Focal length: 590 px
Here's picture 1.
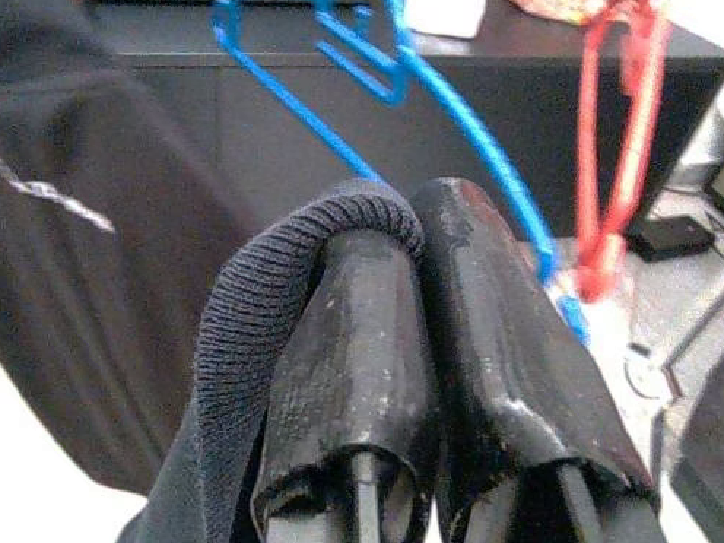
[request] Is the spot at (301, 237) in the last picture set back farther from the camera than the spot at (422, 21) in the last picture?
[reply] nope
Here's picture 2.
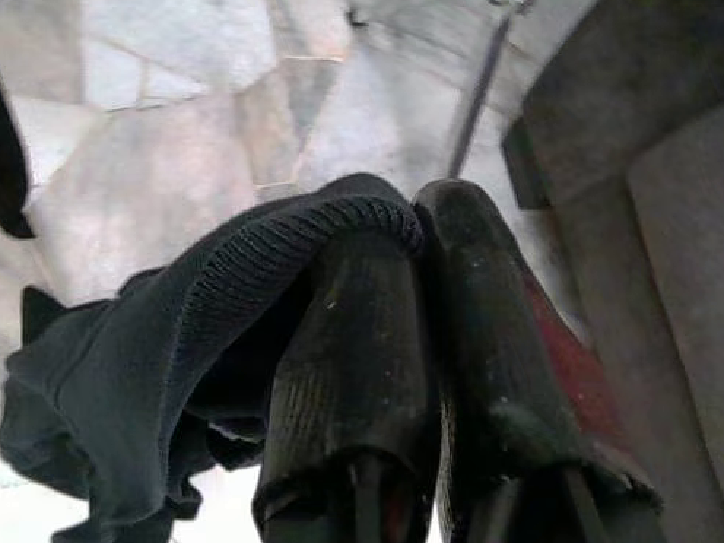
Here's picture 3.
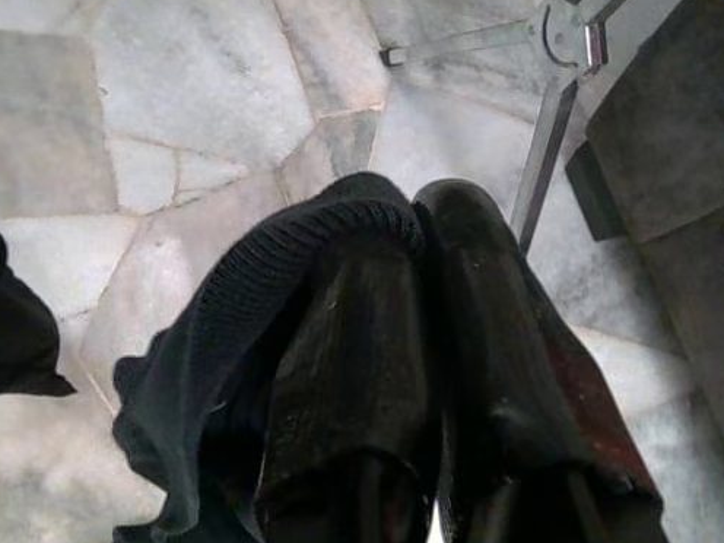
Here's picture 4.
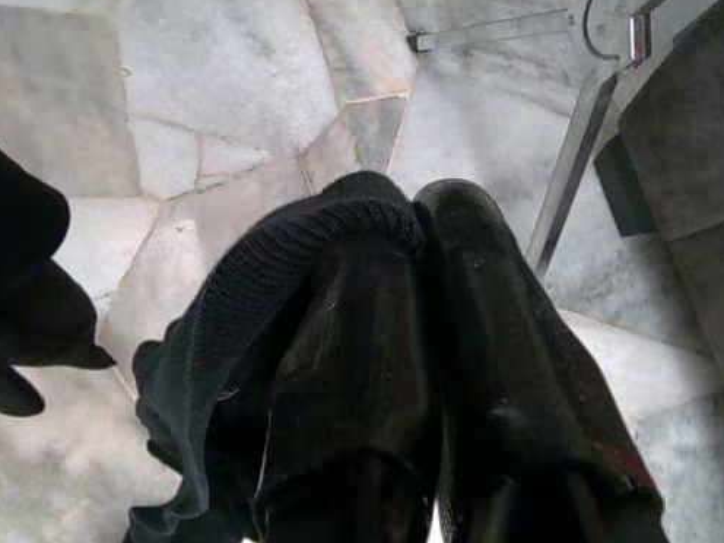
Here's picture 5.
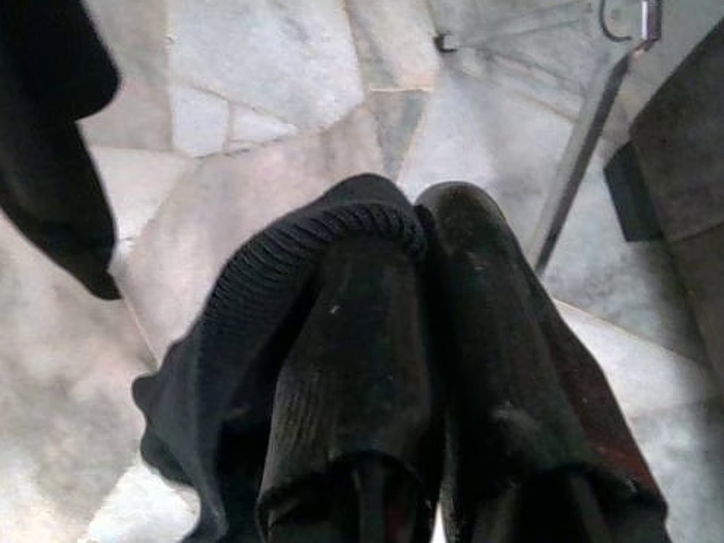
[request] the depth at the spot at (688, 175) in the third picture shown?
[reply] 26.6 inches
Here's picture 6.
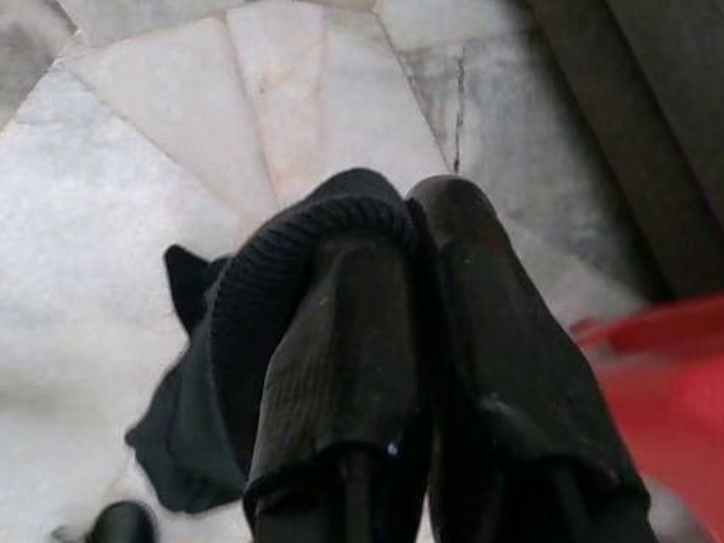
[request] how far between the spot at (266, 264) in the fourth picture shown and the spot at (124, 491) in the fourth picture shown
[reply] 25.1 inches
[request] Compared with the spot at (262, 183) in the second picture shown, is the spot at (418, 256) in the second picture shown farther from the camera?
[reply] nope
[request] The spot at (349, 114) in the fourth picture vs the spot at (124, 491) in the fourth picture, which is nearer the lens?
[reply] the spot at (124, 491) in the fourth picture
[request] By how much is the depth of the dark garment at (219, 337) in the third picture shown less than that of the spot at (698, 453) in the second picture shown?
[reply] 22.5 inches
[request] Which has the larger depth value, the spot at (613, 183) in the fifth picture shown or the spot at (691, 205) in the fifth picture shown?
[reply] the spot at (613, 183) in the fifth picture shown
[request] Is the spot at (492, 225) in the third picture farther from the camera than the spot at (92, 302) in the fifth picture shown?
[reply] nope
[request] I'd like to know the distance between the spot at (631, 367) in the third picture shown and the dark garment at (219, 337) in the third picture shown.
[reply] 33.5 inches
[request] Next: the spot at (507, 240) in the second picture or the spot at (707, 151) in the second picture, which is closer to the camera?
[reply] the spot at (507, 240) in the second picture
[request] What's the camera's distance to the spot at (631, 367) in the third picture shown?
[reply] 32.9 inches
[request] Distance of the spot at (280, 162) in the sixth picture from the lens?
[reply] 31.0 inches
